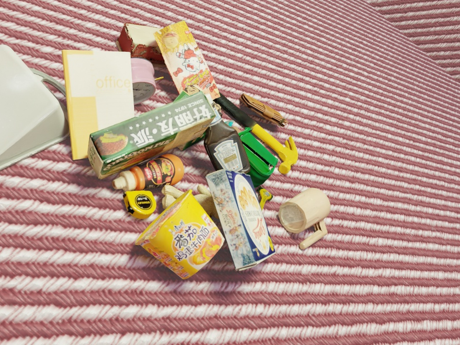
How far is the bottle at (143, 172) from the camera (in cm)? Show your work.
Opposite edges: (112, 182), (184, 169)
Physical size across the view ~ 14.6 cm
Apparent size = sqrt((184 - 112)**2 + (182 - 169)**2) = 73 px
Focal length ~ 440 px
Distance from the camera = focal length * physical size / apparent size = 440 * 14.6 / 73 = 88.0 cm
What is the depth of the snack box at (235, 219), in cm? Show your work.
Opposite edges: (221, 169), (254, 266)
Physical size across the view ~ 20.1 cm
Apparent size = sqrt((254 - 221)**2 + (266 - 169)**2) = 102 px
Distance from the camera = focal length * physical size / apparent size = 440 * 20.1 / 102 = 86.7 cm
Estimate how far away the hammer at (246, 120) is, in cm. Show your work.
Opposite edges: (220, 94), (290, 170)
Physical size across the view ~ 28.0 cm
Apparent size = sqrt((290 - 220)**2 + (170 - 94)**2) = 103 px
Distance from the camera = focal length * physical size / apparent size = 440 * 28.0 / 103 = 119.6 cm
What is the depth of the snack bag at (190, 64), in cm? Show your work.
Opposite edges: (176, 22), (213, 99)
Physical size across the view ~ 21.4 cm
Apparent size = sqrt((213 - 176)**2 + (99 - 22)**2) = 85 px
Distance from the camera = focal length * physical size / apparent size = 440 * 21.4 / 85 = 110.8 cm
